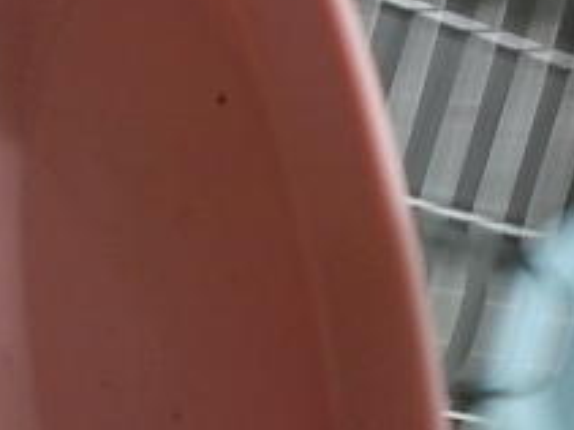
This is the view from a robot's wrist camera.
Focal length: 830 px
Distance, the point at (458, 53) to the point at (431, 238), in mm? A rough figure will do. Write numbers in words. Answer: Eighty-eight millimetres.
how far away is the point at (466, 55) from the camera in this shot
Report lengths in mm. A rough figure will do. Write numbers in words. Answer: Three hundred ninety-three millimetres.
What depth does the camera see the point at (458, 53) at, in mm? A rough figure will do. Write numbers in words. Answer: Three hundred ninety-one millimetres.
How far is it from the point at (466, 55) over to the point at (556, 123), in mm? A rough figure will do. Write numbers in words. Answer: Sixty millimetres.
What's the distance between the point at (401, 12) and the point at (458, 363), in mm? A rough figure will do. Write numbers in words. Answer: One hundred sixty-eight millimetres.
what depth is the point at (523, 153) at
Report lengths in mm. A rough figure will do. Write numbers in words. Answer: Four hundred seven millimetres.
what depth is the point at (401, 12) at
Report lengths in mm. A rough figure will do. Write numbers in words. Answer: Three hundred seventy-six millimetres.
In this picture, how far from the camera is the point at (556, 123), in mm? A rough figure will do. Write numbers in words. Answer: Four hundred twelve millimetres.
